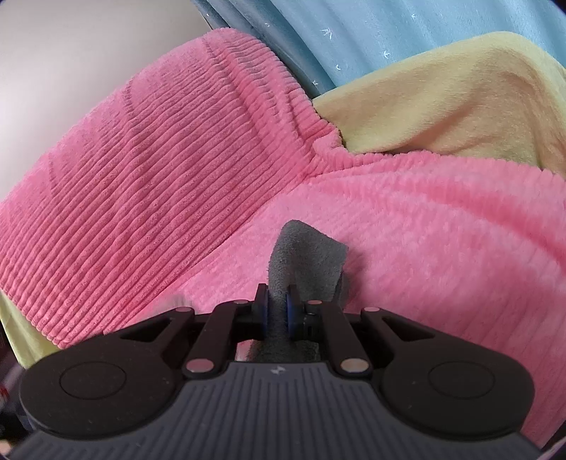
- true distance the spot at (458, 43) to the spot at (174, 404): 32.3cm
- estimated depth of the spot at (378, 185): 30.0cm
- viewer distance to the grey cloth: 16.7cm
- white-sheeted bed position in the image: Not found
